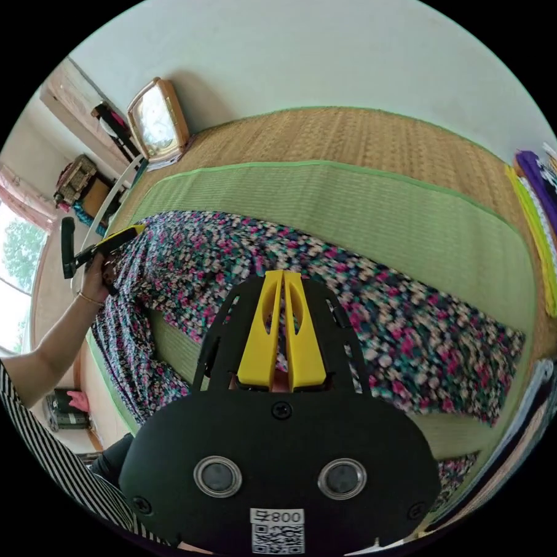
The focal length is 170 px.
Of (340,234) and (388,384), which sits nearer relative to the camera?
(388,384)

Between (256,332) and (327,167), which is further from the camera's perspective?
(327,167)

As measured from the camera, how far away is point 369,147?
211mm

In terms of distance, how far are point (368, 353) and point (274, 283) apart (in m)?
0.12

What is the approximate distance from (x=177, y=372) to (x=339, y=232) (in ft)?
0.95

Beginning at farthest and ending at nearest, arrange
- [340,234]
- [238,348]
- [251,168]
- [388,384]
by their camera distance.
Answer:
[251,168]
[340,234]
[388,384]
[238,348]

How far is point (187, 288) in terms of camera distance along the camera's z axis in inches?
9.19

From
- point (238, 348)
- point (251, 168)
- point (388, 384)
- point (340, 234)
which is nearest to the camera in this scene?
point (238, 348)

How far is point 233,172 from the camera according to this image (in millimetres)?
285

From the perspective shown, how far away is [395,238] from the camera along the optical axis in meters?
0.17

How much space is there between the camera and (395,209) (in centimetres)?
17.4

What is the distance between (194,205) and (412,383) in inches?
16.58

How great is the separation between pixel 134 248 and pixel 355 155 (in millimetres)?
492

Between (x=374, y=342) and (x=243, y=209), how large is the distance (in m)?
0.24

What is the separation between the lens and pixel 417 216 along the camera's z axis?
0.534ft

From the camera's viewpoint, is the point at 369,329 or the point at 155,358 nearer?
the point at 369,329

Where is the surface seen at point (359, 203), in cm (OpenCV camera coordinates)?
(10.2, -9.5, 19.1)

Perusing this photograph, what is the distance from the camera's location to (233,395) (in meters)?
0.05

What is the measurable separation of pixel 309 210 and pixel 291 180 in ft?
0.22

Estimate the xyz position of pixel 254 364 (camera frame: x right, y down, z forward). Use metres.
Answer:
(-0.009, 0.034, 0.063)

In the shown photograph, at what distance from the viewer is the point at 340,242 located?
18.6 centimetres

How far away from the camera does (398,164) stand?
18.8 cm

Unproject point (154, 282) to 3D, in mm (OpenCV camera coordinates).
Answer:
(-220, 7, 261)
